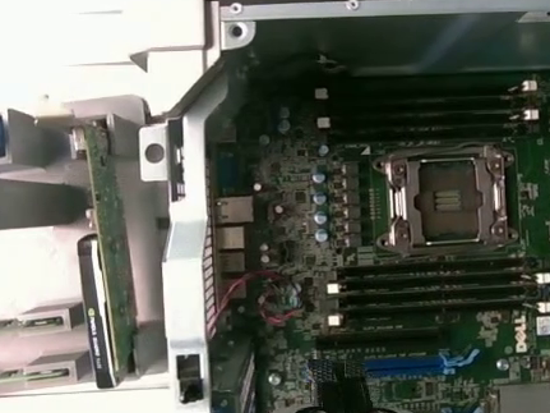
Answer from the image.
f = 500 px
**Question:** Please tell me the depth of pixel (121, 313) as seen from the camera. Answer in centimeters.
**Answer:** 32.7 cm

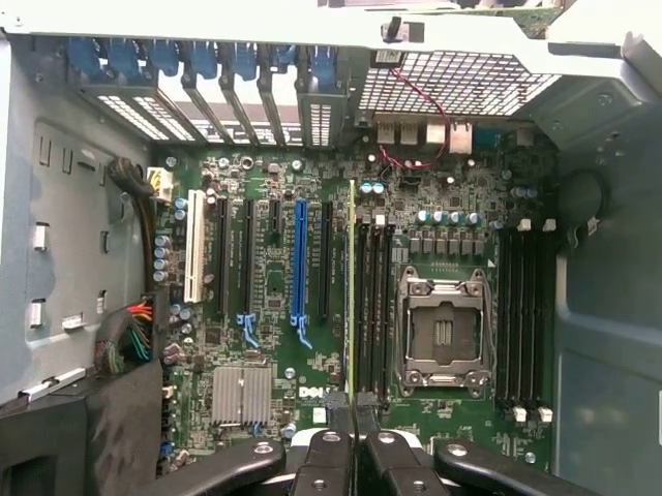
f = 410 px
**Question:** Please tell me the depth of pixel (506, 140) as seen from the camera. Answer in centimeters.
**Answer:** 33.4 cm

